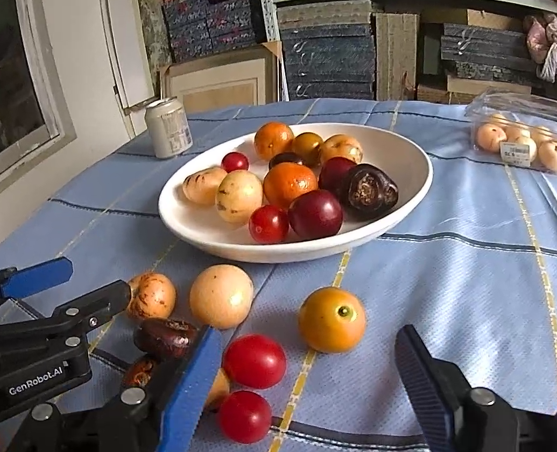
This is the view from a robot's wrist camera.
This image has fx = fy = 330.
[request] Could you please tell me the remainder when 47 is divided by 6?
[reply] The remainder is 5.
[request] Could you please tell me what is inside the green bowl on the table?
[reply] The bowl is white; it holds assorted fruit-like items.
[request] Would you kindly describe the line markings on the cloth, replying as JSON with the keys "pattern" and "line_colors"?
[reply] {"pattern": "crossing stripes", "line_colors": ["yellow", "dark blue"]}
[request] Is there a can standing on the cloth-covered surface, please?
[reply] Yes, a can is standing on the cloth near the left side.
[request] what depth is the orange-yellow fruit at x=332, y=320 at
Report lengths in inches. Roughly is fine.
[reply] 6 in.
